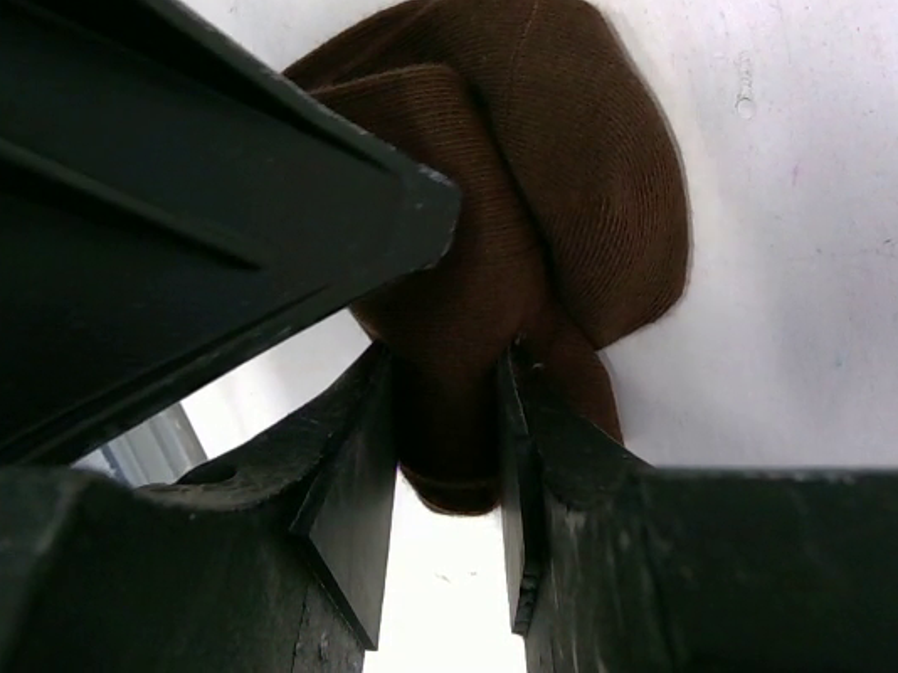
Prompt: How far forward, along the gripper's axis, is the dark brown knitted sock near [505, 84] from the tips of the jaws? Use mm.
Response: 21 mm more.

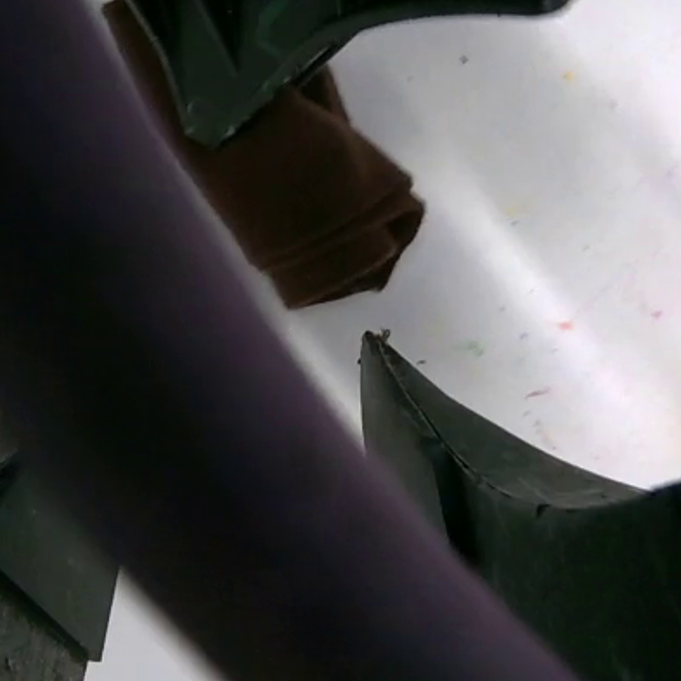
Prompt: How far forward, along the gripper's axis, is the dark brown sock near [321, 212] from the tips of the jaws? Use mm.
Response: 49 mm more.

